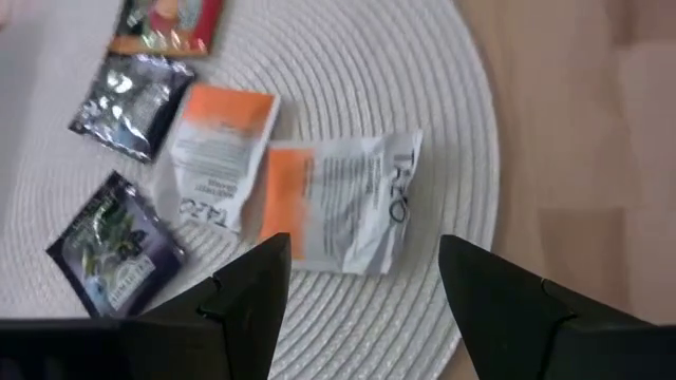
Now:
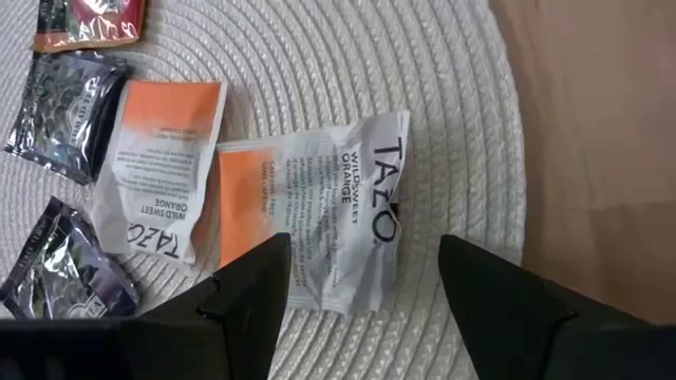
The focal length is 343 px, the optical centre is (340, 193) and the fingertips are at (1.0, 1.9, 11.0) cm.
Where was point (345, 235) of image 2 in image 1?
[366, 217]
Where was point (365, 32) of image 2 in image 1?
[392, 72]
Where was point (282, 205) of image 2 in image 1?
[318, 192]
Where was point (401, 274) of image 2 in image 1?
[406, 249]
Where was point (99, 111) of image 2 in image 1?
[163, 106]
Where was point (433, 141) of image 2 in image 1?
[436, 156]
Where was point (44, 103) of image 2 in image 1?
[112, 94]
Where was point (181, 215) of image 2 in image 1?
[230, 195]
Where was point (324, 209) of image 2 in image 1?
[352, 197]
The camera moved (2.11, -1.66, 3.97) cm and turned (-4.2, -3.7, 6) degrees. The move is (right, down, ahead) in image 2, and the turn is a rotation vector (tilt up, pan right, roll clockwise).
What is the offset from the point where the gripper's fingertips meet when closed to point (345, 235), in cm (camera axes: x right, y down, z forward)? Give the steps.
Match in image 1: (366, 217)
Lens distortion: small
Corrected for the turn = (366, 217) rotated by (4.2, 3.7, -6) degrees = (389, 188)
Disparity in y = 188 − 235 = -47 px
Pixels from centre = 188 − 193 = -5 px
Depth = (focal length × move down − pixels from centre × move ahead) / disparity = (343 × (-1.66) − (-5) × 3.97) / (-47) = (-569.38 − (-19.85)) / (-47) = -549.53 / (-47) = 11.7 cm
Right of the camera = (x − centre x) × depth / focal length = (345 − 340) × 11.7 / 343 = 0.2 cm
Down from the camera = (y − centre y) × depth / focal length = (235 − 193) × 11.7 / 343 = 1.4 cm
From the fingertips = (right, down, depth) − fingertips = (0.2, 1.4, 11.7) − (1.0, 1.9, 11.0) = (-0.8, -0.5, 0.7) cm
Between the fingers? maybe
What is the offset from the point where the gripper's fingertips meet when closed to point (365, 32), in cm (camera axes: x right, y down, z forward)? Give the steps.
Match in image 1: (392, 72)
Lens distortion: small
Corrected for the turn = (392, 72) rotated by (4.2, 3.7, -6) degrees = (402, 35)
Disparity in x = 402 − 365 = 37 px
Pixels from centre = 402 − 340 = 62 px
Depth = (focal length × move right − pixels from centre × move ahead) / disparity = (343 × 2.11 − 62 × 3.97) / 37 = (723.73 − 246.14) / 37 = 477.59 / 37 = 12.9 cm
Right of the camera = (x − centre x) × depth / focal length = (365 − 340) × 12.9 / 343 = 0.9 cm
Down from the camera = (y − centre y) × depth / focal length = (32 − 193) × 12.9 / 343 = -6.1 cm
From the fingertips = (right, down, depth) − fingertips = (0.9, -6.1, 12.9) − (1.0, 1.9, 11.0) = (-0.1, -8.0, 1.9) cm
Between the fingers? no
